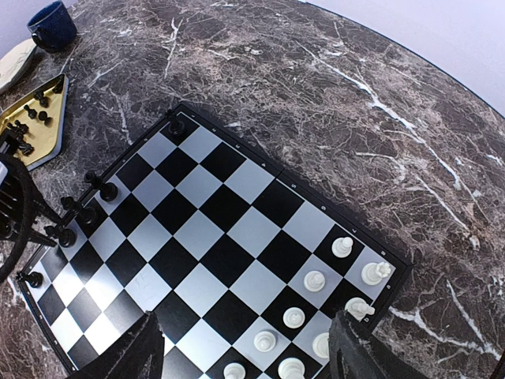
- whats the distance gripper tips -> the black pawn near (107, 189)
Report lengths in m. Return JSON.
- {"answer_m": 0.201}
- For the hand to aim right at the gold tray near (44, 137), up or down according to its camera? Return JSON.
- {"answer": "up"}
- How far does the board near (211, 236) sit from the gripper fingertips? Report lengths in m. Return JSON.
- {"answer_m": 0.128}
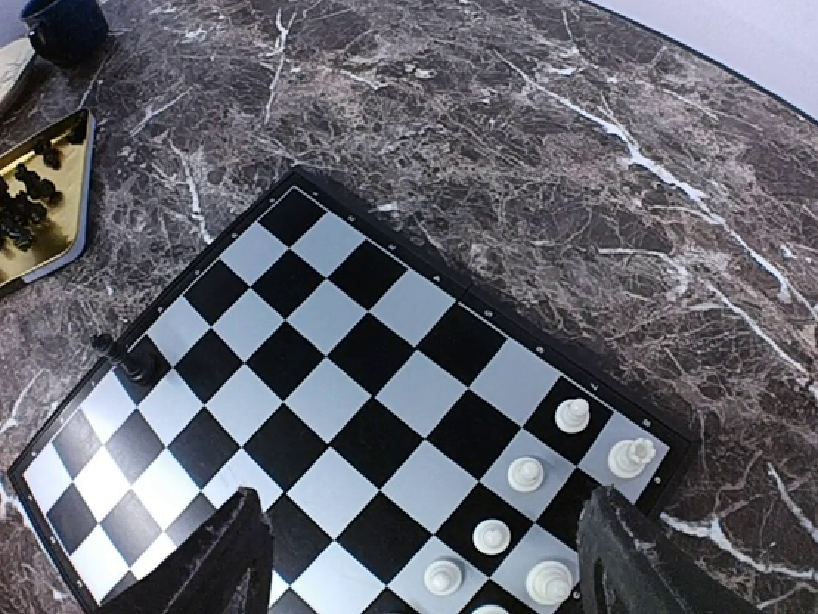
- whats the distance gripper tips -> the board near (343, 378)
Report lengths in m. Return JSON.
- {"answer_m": 0.152}
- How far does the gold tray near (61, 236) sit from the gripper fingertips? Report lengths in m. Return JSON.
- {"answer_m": 0.379}
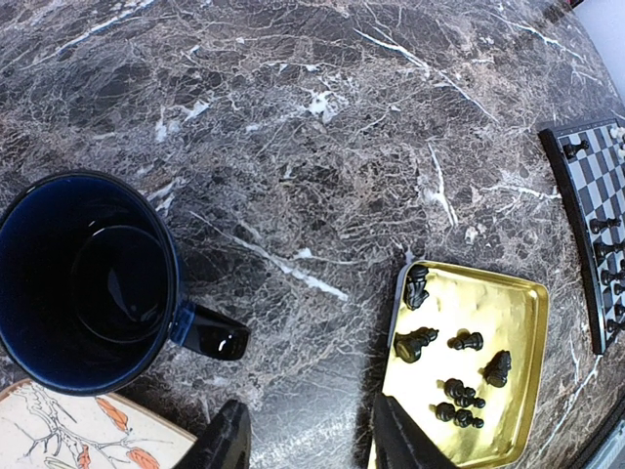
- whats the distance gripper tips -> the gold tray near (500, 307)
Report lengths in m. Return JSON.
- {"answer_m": 0.234}
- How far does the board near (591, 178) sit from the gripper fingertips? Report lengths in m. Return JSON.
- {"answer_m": 0.432}
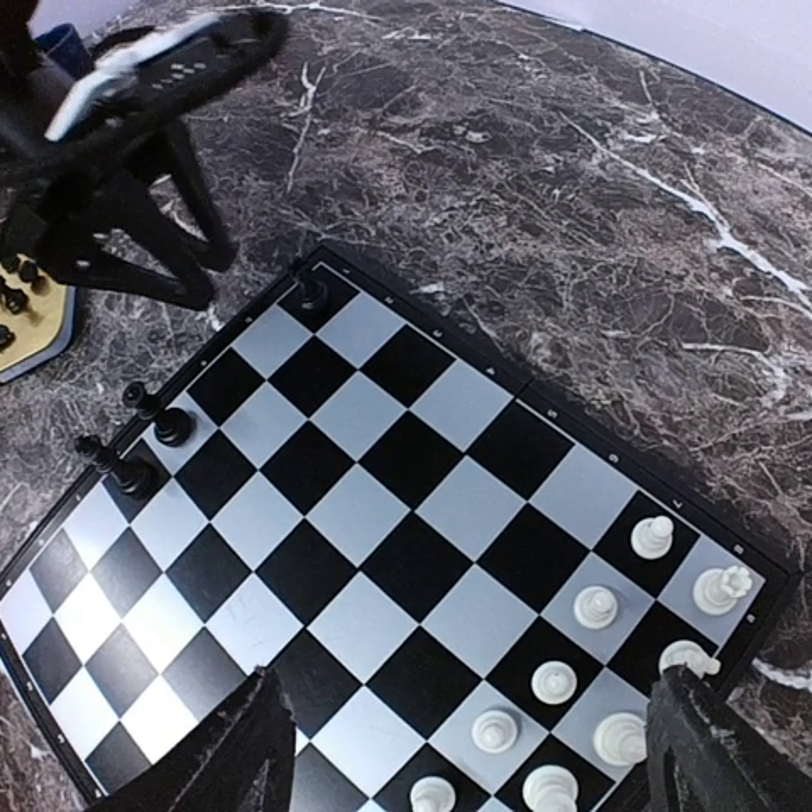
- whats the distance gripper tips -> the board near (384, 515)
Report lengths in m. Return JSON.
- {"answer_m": 0.137}
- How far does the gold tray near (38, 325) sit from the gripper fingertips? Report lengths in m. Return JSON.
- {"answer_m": 0.384}
